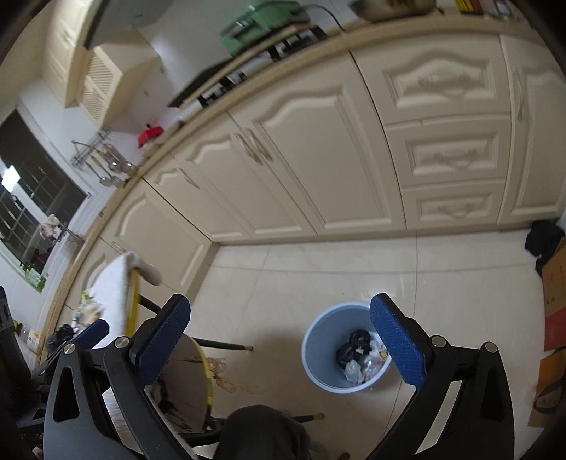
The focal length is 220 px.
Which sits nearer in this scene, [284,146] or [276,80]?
[276,80]

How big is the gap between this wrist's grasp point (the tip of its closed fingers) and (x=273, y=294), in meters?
0.885

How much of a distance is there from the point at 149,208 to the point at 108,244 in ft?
1.013

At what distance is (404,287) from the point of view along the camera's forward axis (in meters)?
0.679

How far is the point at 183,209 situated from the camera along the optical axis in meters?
1.147

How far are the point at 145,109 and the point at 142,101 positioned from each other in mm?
71

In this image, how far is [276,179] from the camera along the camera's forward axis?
29.28 inches

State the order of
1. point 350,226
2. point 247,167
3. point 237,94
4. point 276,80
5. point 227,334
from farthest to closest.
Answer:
1. point 227,334
2. point 350,226
3. point 247,167
4. point 237,94
5. point 276,80

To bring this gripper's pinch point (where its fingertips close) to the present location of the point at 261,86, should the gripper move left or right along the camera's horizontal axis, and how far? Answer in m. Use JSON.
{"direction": "left", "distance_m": 0.042}

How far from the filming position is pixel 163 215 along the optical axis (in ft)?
3.666

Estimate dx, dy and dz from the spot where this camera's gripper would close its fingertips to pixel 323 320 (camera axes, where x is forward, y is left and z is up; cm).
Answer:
(42.7, -12.5, -20.3)

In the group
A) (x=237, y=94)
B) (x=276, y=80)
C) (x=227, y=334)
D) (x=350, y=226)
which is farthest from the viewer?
(x=227, y=334)

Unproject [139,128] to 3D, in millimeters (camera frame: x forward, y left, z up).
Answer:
(1367, 1119, 846)

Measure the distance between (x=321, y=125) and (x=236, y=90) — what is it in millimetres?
244

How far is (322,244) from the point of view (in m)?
1.000

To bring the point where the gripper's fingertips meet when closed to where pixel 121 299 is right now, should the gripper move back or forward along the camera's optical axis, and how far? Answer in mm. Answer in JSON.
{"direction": "forward", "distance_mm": 111}

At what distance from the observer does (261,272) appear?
1.099m

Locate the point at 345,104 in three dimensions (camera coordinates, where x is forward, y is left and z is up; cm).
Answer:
(43.9, -16.1, 30.4)

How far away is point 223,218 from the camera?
109.7 cm

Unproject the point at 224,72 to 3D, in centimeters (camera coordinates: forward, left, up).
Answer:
(53.7, 16.6, 50.1)

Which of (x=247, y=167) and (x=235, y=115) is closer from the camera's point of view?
(x=235, y=115)

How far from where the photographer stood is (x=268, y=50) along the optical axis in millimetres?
480

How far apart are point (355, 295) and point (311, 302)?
0.185 meters

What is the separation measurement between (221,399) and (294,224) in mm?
863

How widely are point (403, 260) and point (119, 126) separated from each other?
201.9 cm

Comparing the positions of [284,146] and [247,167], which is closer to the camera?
[284,146]

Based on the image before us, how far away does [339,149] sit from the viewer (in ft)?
1.828
